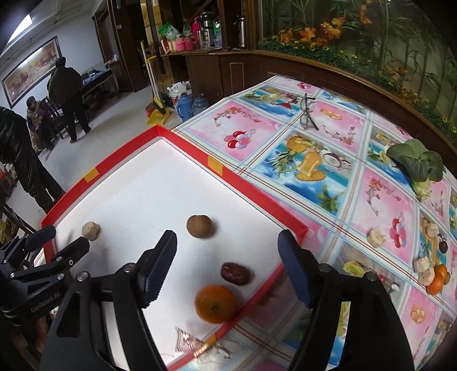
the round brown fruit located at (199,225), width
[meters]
0.025
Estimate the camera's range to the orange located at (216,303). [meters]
0.107
